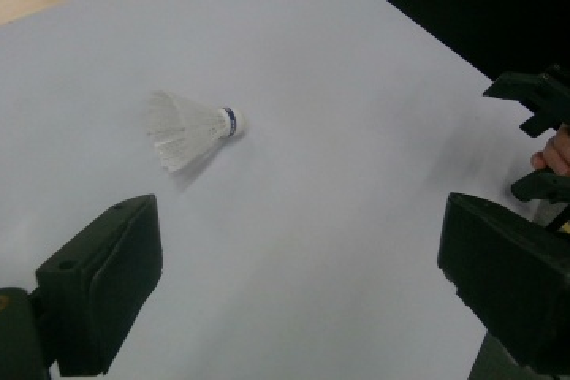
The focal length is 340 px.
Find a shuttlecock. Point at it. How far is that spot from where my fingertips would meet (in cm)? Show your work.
Where the fingertips would meet: at (295, 212), depth: about 11.4 cm
Shuttlecock: at (192, 138), depth: about 27.2 cm
Forward = object depth - fingertip depth = 27.2 - 11.4 = 15.8 cm
Right of the fingertips: about -6.8 cm
Down from the fingertips: about -4.8 cm
Straight-line distance = sqrt(forward^2 + right^2 + down^2) = sqrt(15.8^2 + (-6.8)^2 + (-4.8)^2) = 17.9 cm
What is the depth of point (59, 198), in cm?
25.6
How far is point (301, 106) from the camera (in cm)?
35.5
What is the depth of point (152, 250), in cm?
9.0
